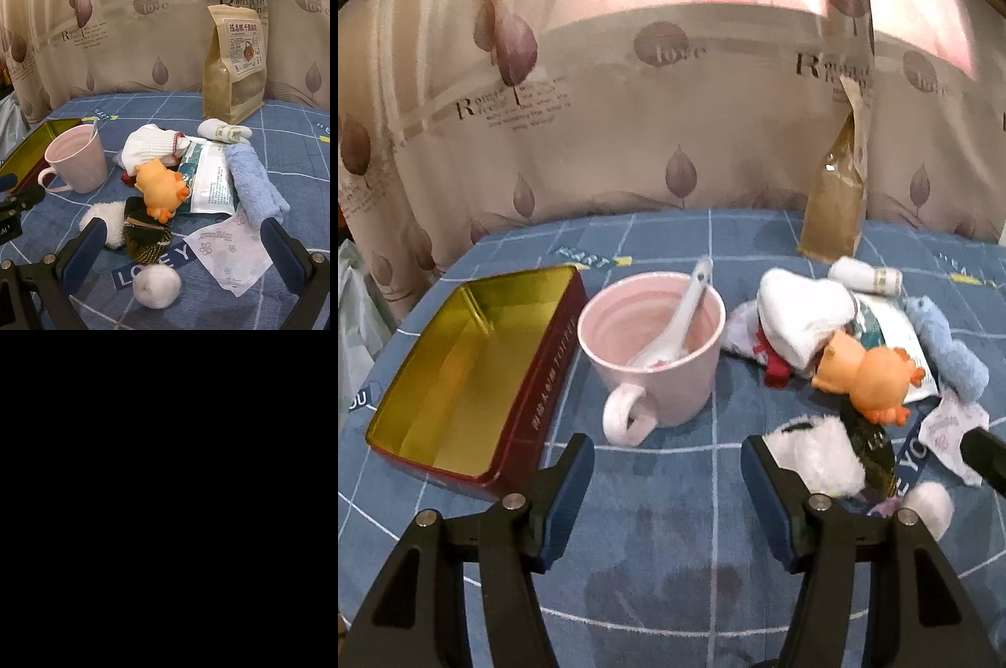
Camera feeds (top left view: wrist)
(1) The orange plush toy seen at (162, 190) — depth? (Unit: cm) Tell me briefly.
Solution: Roughly 18.5 cm from the viewpoint.
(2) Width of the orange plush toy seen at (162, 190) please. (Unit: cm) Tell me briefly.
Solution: Best guess: 4.8 cm.
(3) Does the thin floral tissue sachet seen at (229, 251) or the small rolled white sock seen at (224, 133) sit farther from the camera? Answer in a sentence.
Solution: The small rolled white sock is more distant.
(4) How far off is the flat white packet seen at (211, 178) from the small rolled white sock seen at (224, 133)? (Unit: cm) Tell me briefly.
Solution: Looks like 7.3 cm.
